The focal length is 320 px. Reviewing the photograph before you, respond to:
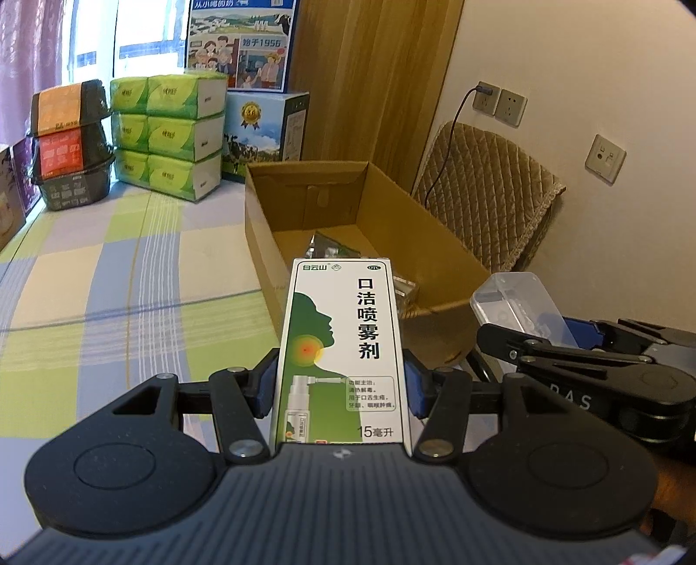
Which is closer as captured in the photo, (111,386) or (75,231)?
(111,386)

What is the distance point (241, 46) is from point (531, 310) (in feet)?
2.140

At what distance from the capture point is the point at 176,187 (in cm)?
56.3

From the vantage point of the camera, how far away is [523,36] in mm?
569

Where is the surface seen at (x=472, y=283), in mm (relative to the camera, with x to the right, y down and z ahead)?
(150, 8, 355)

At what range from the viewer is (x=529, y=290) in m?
0.196

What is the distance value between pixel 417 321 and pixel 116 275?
0.423 m

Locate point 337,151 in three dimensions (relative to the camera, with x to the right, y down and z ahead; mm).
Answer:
(-14, -347, 860)

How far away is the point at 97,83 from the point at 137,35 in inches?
46.41

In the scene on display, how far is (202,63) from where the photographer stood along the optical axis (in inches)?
20.04

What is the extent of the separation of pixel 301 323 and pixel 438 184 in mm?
847

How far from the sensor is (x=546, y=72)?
1.829 feet

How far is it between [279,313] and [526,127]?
745 mm

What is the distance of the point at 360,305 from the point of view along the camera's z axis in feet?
0.505

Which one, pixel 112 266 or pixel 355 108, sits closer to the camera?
pixel 112 266

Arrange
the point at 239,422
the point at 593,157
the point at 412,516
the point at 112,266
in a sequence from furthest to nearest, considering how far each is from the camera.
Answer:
the point at 593,157 > the point at 112,266 > the point at 239,422 > the point at 412,516

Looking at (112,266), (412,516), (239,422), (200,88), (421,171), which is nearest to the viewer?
(412,516)

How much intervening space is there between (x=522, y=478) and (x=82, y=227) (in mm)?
680

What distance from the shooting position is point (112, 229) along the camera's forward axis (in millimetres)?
475

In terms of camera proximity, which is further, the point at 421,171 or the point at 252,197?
the point at 421,171

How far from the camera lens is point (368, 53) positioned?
2.282ft

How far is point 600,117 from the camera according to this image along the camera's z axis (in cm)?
48.1

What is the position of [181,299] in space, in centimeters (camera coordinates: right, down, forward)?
(-21.5, 3.0, 39.7)
